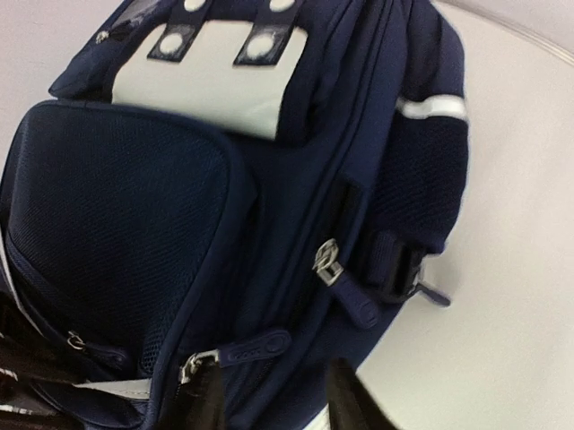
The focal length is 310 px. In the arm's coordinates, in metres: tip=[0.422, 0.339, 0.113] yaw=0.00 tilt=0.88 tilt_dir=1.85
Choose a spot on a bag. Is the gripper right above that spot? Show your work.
Bag: pixel (234, 187)
Going straight down, the gripper lands at: (311, 360)
Error right in the picture ≈ -0.013 m
Error up in the picture ≈ 0.060 m
Picture right, in the arm's axes = (cos(yaw), sin(yaw)) = (cos(0.00), sin(0.00)) = (1.000, 0.000)
Picture up, in the arm's axes = (-sin(yaw), cos(yaw)) = (0.000, 1.000)
Move = error right × picture right + error up × picture up = -0.013 × (1.000, 0.000) + 0.060 × (0.000, 1.000) = (-0.013, 0.060) m
New position = tip + move = (0.422, 0.339) + (-0.013, 0.060) = (0.409, 0.399) m
Distance to move = √((-0.013)² + 0.060²) = 0.061 m
Lined up (within 0.02 m)? 0.061 ≥ 0.02, so no
